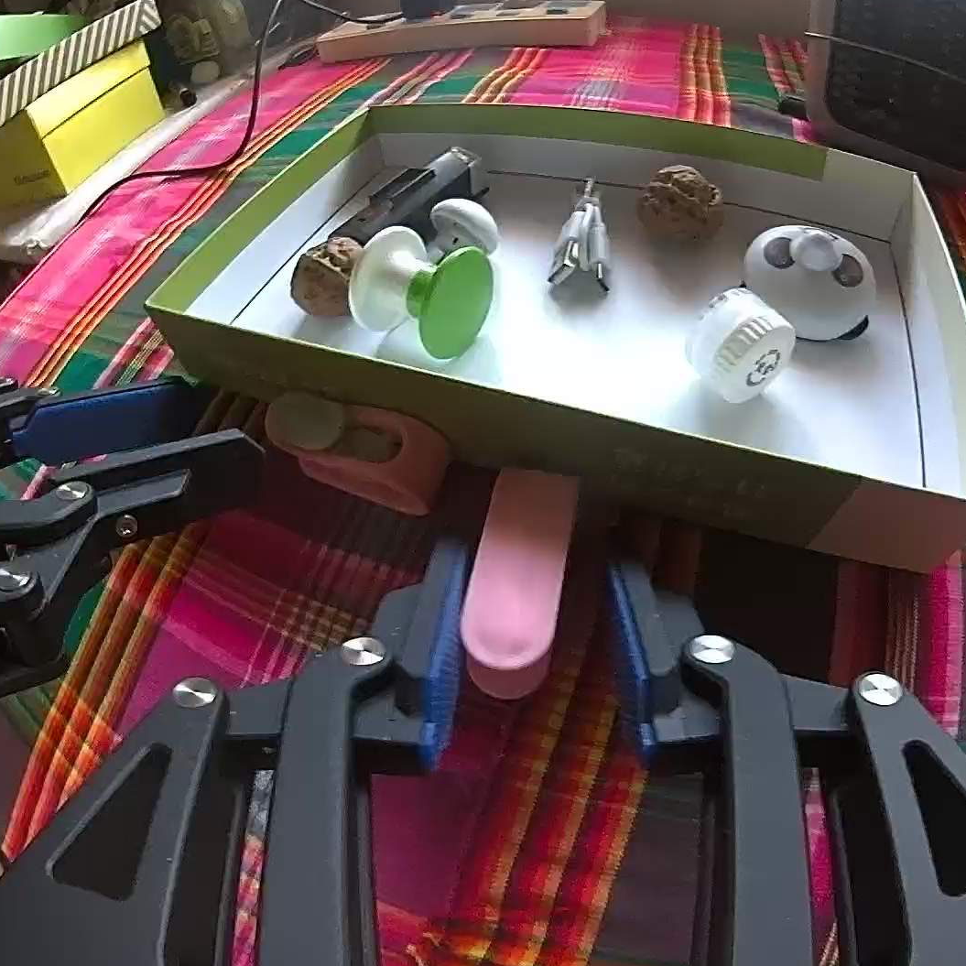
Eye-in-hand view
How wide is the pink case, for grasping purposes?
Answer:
Around 1.8 centimetres across.
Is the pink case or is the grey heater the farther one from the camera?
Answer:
That would be the grey heater.
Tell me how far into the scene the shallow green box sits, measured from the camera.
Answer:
It's about 11.7 centimetres away.
